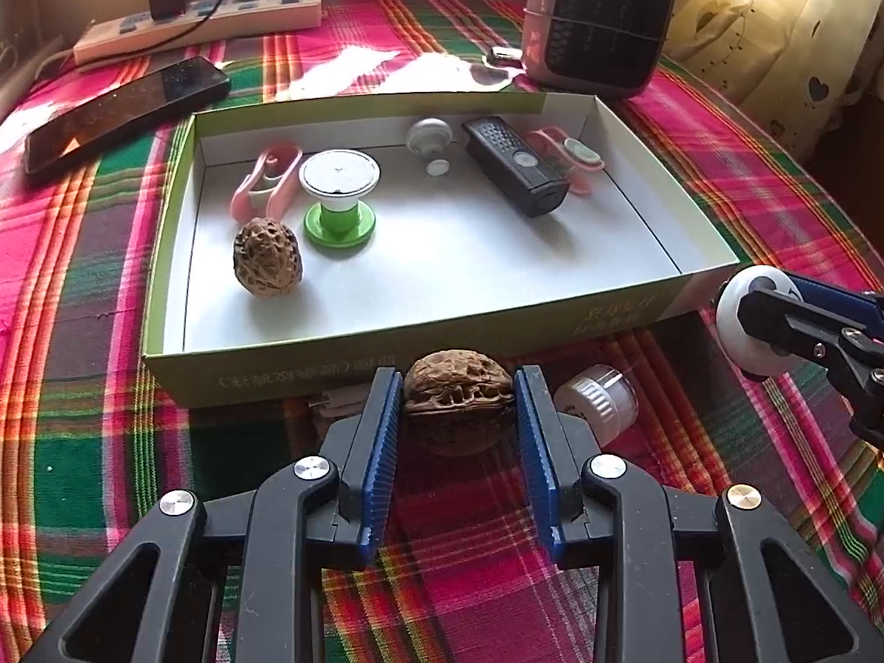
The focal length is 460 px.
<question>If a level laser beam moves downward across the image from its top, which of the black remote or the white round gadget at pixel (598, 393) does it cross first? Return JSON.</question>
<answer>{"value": "the black remote"}</answer>
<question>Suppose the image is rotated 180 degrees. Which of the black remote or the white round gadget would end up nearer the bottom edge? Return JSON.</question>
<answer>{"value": "the black remote"}</answer>
